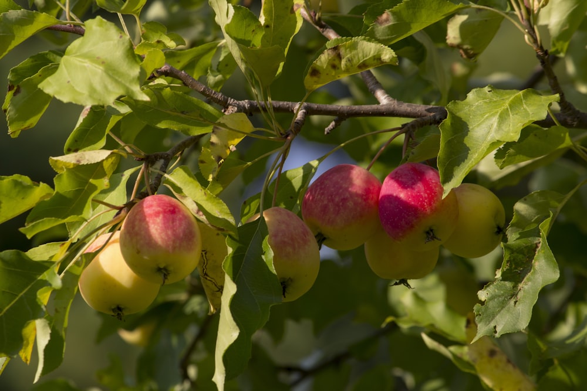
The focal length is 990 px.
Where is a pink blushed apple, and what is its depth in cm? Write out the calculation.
Pixel: (160, 239)
Edge pixels: (147, 197), (174, 281)
Apparent size = sqrt((174 - 147)^2 + (281 - 197)^2) = 88 px
True size: about 4.2 cm
Distance = focal length * true size / apparent size = 990 * 4.2 / 88 = 47.2 cm
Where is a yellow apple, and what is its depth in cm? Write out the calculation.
Pixel: (114, 281)
Edge pixels: (88, 247), (136, 312)
Apparent size = sqrt((136 - 88)^2 + (312 - 247)^2) = 81 px
True size: about 4.0 cm
Distance = focal length * true size / apparent size = 990 * 4.0 / 81 = 48.9 cm
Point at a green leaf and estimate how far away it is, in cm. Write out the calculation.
Pixel: (245, 299)
Edge pixels: (222, 389), (261, 218)
Apparent size = sqrt((261 - 222)^2 + (389 - 218)^2) = 175 px
True size: about 8.3 cm
Distance = focal length * true size / apparent size = 990 * 8.3 / 175 = 47.0 cm
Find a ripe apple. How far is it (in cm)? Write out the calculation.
Pixel: (292, 251)
Edge pixels: (279, 207), (303, 293)
Apparent size = sqrt((303 - 279)^2 + (293 - 207)^2) = 89 px
True size: about 4.3 cm
Distance = focal length * true size / apparent size = 990 * 4.3 / 89 = 47.8 cm
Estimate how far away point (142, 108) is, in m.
0.494
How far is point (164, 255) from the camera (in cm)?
46.1
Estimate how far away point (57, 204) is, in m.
0.498
